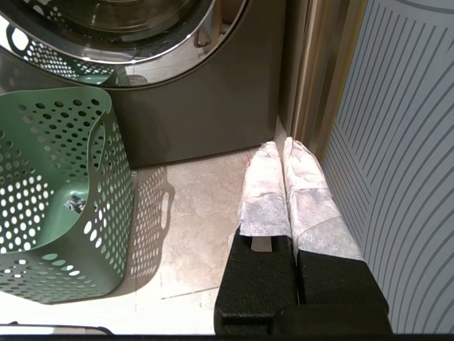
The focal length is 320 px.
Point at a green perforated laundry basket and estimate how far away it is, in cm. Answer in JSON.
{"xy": [36, 191], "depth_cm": 77.1}
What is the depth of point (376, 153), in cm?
33.4
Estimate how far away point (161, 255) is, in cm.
75.7
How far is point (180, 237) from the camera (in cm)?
78.8
